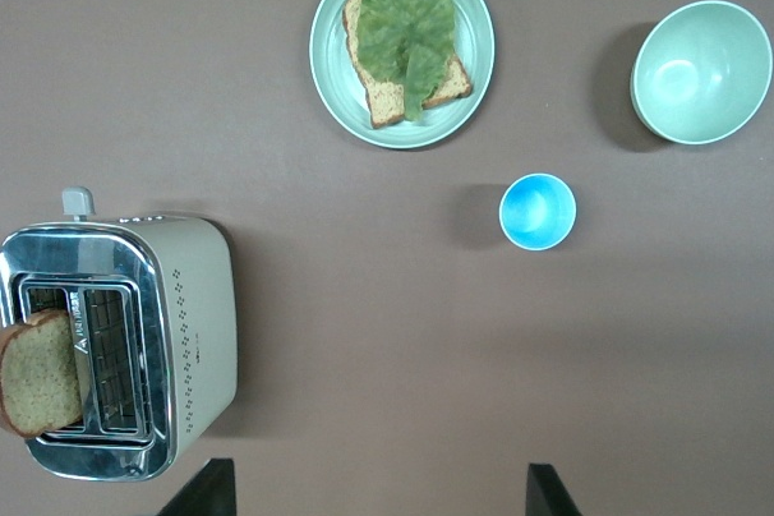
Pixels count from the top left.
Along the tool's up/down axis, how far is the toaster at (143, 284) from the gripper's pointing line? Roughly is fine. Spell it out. Up fifty-five millimetres
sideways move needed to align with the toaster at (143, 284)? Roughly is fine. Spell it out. Left two hundred twenty-nine millimetres
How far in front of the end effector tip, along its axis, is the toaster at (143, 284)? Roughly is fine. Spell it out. Two hundred seventy-eight millimetres
